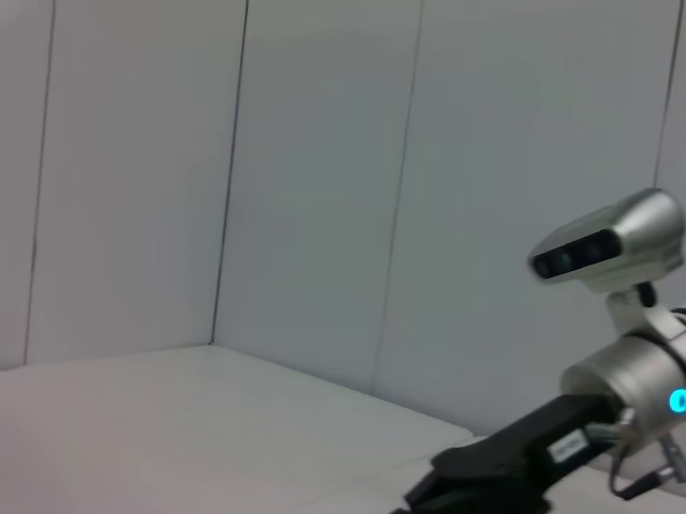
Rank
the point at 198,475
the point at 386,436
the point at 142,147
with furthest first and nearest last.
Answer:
the point at 142,147, the point at 386,436, the point at 198,475

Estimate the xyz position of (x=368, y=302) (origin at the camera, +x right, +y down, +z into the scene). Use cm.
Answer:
(5.6, 7.2, 113.3)

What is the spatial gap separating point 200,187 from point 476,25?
57.8 cm

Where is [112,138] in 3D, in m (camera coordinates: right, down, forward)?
(-0.372, -0.204, 1.093)

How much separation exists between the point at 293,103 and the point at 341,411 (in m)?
0.59

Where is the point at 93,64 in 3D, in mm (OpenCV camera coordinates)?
(-385, -313, 1048)

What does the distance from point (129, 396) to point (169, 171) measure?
0.44 metres

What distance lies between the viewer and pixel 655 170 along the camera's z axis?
86.7 cm

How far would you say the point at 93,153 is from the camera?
1068mm

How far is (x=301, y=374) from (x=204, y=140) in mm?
480

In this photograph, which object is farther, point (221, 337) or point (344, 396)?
point (221, 337)

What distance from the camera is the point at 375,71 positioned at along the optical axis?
3.732ft

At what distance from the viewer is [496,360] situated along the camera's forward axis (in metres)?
0.99

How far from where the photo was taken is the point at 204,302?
4.284ft

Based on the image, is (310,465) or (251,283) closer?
(310,465)

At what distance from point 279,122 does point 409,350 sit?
504mm

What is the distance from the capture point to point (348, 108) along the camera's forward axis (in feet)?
3.83

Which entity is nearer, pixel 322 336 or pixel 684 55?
pixel 684 55

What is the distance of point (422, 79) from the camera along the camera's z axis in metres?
1.09

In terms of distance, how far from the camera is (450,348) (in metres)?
1.04

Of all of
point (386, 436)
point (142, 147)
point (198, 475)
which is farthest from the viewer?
point (142, 147)

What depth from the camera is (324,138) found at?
3.921 ft

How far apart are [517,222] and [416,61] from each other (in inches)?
12.95
